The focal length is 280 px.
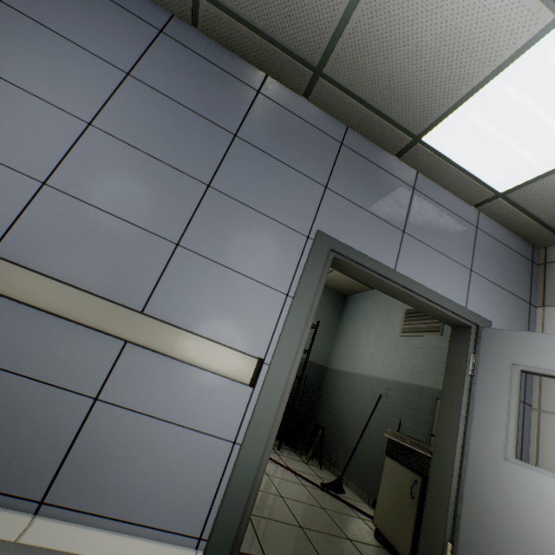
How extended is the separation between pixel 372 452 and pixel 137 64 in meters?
4.98

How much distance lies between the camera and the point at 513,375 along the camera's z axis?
6.86ft

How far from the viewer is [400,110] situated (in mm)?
2213

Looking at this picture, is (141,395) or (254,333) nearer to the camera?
(141,395)

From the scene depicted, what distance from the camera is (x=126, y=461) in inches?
58.5

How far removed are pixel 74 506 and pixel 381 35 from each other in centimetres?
324

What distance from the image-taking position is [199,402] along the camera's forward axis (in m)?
1.66

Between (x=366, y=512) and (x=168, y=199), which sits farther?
(x=366, y=512)

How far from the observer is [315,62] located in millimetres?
2109

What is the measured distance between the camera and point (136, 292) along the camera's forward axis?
1.67 metres

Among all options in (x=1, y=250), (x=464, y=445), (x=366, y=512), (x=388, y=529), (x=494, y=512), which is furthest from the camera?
(x=366, y=512)

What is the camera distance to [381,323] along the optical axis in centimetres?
494

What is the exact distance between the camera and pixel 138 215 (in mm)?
1764

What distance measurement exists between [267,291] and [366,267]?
85cm

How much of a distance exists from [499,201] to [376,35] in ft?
6.25

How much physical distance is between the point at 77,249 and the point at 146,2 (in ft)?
6.51

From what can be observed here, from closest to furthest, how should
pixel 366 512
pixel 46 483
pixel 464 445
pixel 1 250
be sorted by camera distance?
pixel 46 483 < pixel 1 250 < pixel 464 445 < pixel 366 512

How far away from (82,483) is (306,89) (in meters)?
3.05

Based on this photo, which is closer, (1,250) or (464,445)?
(1,250)

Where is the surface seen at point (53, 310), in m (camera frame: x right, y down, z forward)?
(-1.19, 0.18, 1.47)

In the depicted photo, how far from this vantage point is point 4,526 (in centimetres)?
127

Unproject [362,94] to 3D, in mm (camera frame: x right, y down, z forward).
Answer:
(676, -1452, 2197)

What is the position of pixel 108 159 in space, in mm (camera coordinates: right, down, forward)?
(-1079, -757, 1775)
